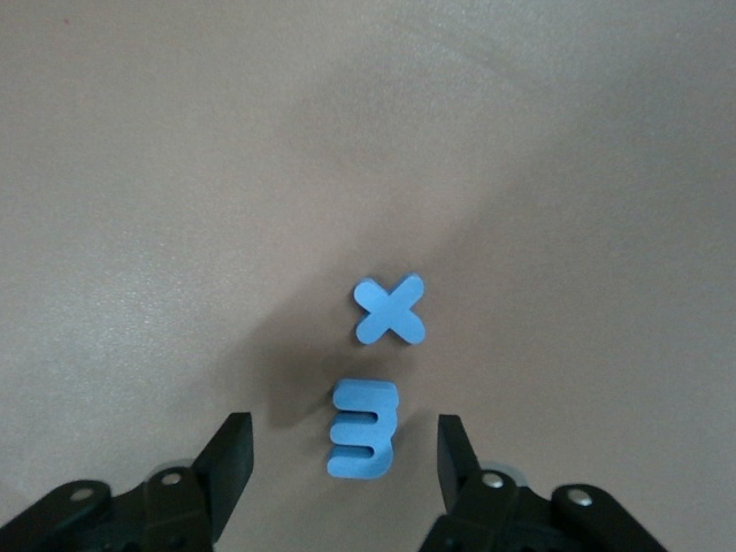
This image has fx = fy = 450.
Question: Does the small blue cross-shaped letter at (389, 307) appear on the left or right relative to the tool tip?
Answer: right

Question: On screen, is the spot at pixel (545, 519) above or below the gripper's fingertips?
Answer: below

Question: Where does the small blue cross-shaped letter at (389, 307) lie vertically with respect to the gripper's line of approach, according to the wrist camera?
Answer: 2.1 inches up

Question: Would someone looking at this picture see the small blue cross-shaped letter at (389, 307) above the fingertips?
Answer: yes

